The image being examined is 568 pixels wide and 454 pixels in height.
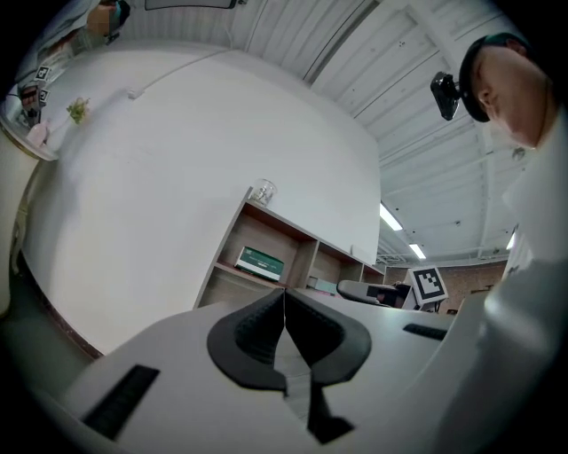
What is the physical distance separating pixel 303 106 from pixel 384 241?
428.5 centimetres

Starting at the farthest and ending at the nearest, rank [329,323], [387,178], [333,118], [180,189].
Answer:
1. [387,178]
2. [333,118]
3. [180,189]
4. [329,323]

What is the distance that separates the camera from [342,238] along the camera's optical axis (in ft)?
2.459

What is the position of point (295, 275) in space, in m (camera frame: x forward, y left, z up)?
(0.529, -0.048, -0.206)

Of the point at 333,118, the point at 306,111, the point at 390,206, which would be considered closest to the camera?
the point at 306,111

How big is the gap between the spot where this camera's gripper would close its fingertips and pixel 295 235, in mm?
450

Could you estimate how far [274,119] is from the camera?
28.04 inches

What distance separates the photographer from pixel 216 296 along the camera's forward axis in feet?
1.446

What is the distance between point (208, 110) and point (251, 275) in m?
0.864

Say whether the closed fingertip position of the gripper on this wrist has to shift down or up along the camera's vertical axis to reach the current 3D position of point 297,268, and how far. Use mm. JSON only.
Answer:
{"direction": "down", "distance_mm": 124}

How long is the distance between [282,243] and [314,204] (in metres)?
0.286

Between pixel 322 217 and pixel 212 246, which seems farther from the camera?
pixel 322 217

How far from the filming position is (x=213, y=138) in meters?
0.535

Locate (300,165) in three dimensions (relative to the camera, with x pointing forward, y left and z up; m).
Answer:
(0.717, -0.097, 0.340)

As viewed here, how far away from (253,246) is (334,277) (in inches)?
18.16

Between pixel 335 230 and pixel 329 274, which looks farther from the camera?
pixel 335 230

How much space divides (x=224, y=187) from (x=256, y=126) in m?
0.428

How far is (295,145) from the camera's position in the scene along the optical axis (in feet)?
2.411

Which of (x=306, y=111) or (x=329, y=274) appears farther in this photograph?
(x=306, y=111)

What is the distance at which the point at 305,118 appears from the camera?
0.838m

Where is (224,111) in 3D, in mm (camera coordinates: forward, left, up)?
(582, 328, 643)

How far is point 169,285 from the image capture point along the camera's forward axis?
1.236ft

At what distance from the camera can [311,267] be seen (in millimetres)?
472

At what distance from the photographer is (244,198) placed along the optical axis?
1.365ft

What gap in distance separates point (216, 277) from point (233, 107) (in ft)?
2.960

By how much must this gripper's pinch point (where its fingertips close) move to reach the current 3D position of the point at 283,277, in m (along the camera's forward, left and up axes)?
(0.450, 0.007, -0.177)

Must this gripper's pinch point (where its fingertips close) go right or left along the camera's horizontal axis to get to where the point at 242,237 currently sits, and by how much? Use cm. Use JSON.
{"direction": "left", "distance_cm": 17.0}
